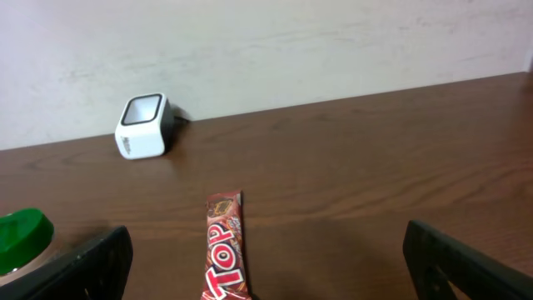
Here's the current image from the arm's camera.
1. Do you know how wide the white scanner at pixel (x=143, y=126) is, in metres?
0.100 m
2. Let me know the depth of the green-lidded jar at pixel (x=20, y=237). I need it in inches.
9.6 in
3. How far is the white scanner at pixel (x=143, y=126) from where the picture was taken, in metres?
0.480 m
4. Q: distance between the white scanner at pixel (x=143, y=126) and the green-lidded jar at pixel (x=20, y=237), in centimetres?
26.6 cm
